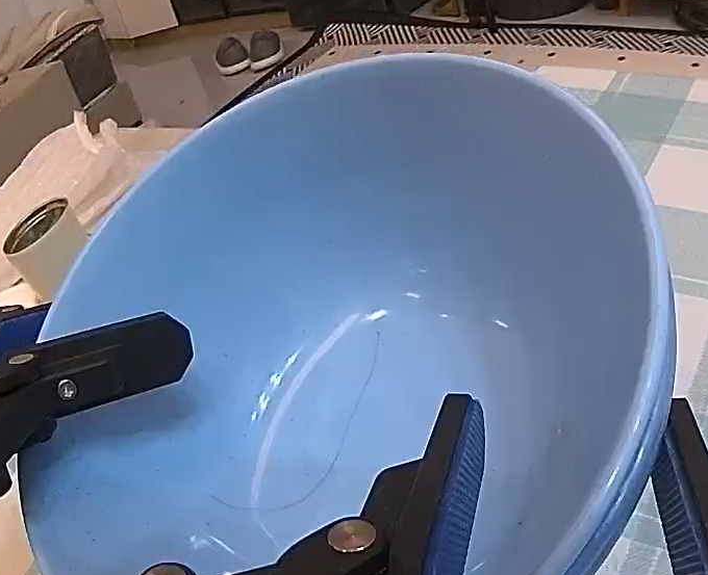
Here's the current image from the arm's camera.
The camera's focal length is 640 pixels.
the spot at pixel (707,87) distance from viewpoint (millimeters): 494
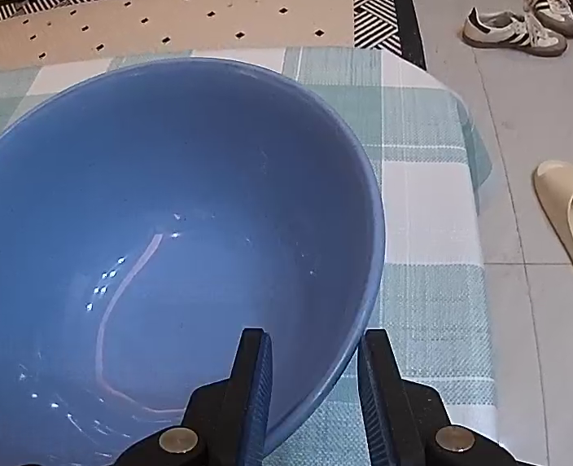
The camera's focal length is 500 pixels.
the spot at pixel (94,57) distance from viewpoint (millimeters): 1304
